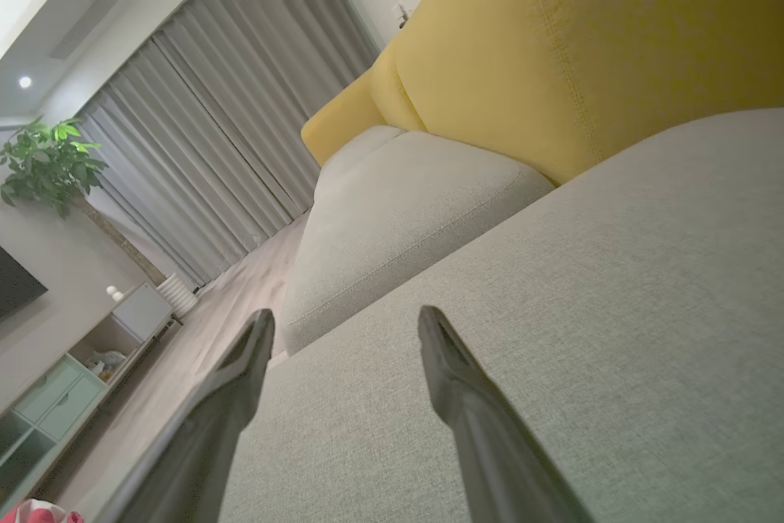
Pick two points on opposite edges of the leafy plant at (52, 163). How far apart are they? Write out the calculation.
Physical size ~ 76.5 cm
Opposite edges: (6, 203), (82, 138)
Size in the image = sqrt((82 - 6)**2 + (203 - 138)**2) = 100 px
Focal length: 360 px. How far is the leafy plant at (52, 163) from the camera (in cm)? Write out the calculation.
Depth = focal length * physical size / size in the image = 360 * 76.5 / 100 = 275.4 cm
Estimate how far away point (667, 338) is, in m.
0.19
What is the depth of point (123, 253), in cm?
335.5
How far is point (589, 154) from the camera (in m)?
0.50
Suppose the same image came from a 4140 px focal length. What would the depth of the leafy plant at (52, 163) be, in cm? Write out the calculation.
Depth = focal length * physical size / size in the image = 4140 * 76.5 / 100 = 3167.1 cm
